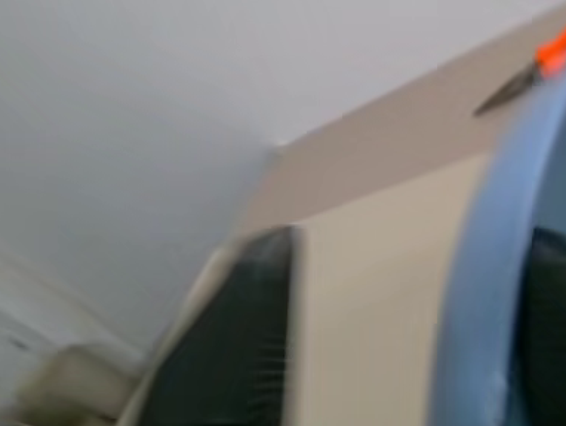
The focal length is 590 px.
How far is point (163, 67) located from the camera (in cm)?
82.9

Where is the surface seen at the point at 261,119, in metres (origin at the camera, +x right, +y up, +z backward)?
(-0.029, 0.133, -0.840)

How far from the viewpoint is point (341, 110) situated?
2.513 ft

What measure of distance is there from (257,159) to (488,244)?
2.721 ft

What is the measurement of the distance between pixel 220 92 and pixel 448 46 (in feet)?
1.090

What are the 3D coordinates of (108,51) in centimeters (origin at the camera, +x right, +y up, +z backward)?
(-24.2, 22.7, -83.9)

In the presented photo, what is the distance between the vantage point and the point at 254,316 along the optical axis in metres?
0.073

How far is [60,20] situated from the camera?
83.0 cm

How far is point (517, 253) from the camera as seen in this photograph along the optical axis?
77 mm

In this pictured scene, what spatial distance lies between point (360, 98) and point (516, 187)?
67.7 cm

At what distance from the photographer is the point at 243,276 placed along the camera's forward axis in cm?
8.0

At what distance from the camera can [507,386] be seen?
72 millimetres

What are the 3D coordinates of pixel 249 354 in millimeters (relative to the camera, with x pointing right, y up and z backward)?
(-4, -16, -68)

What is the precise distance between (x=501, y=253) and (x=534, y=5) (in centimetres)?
56.6

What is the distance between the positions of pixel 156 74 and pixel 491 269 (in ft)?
2.677

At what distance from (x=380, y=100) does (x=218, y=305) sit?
637mm

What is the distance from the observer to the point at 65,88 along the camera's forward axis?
36.46 inches

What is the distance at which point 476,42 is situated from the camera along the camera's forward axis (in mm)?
614
